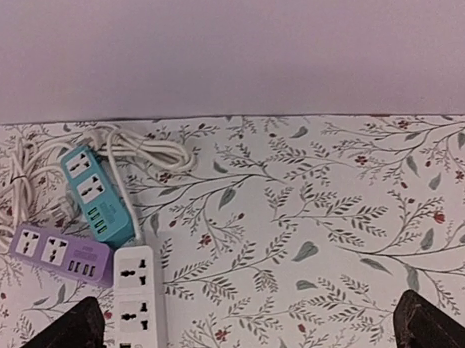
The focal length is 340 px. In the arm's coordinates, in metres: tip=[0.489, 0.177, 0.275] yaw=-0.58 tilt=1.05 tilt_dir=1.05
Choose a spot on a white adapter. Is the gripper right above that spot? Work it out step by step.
White adapter: at (139, 299)
Where the gripper would land: (275, 342)
Offset right in the image ≈ -0.141 m
Offset up in the image ≈ 0.043 m
Image right, in the arm's axes = (cos(yaw), sin(yaw)) = (cos(-0.58), sin(-0.58)) = (0.836, -0.548)
Image up, in the arm's axes = (-sin(yaw), cos(yaw)) = (0.548, 0.836)
Move = offset right × image right + offset up × image up = -0.141 × (0.836, -0.548) + 0.043 × (0.548, 0.836) = (-0.094, 0.113) m
Goal = tip + move = (0.489, 0.177) + (-0.094, 0.113) = (0.395, 0.290) m
Length of the move = √((-0.094)² + 0.113²) = 0.147 m
Lined up (within 0.02 m)? 0.147 ≥ 0.02, so no
